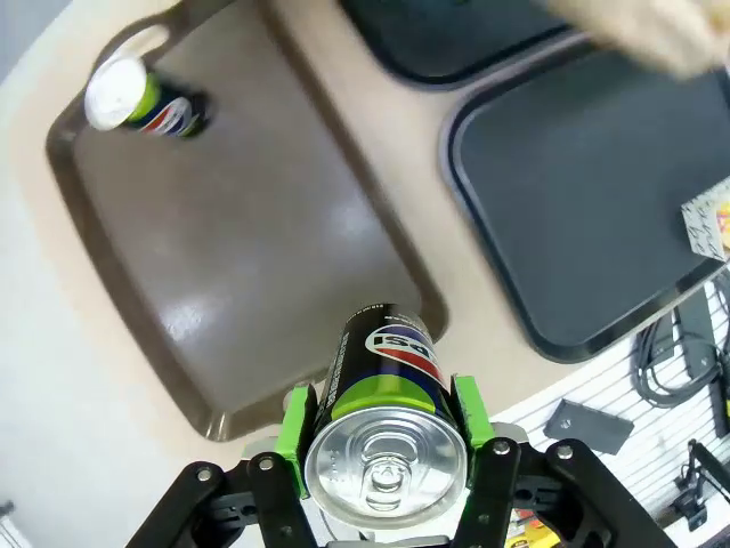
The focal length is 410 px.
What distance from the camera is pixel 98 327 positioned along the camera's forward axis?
407 mm

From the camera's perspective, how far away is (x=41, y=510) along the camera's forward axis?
558mm

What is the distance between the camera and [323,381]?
38.6cm

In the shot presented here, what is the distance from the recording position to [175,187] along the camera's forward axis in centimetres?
35.8

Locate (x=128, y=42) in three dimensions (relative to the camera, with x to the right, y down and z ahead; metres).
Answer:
(-0.232, -0.233, 0.312)

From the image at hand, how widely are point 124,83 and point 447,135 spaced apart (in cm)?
25.3

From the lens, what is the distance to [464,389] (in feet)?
0.443

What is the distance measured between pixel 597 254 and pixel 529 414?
29.7cm

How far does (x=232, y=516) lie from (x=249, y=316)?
0.295m

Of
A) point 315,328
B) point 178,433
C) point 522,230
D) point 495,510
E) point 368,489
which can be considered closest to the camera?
point 495,510

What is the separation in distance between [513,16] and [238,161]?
0.279m

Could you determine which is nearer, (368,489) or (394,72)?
(368,489)

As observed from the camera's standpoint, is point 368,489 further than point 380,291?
No

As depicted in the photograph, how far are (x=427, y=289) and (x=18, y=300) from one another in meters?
0.524

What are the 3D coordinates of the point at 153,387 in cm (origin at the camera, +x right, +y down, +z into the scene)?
(-24.0, 12.2, 41.7)

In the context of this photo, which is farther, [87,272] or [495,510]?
[87,272]

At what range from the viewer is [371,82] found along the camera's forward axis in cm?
32.6

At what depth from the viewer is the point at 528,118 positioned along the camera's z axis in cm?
31.8

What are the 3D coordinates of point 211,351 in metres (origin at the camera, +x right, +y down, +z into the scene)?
(-0.154, 0.072, 0.394)

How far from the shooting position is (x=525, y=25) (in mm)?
298

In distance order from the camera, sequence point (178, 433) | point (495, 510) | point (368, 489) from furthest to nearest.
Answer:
1. point (178, 433)
2. point (368, 489)
3. point (495, 510)

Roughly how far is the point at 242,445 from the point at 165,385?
4.34 inches

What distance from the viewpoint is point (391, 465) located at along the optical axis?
110 mm
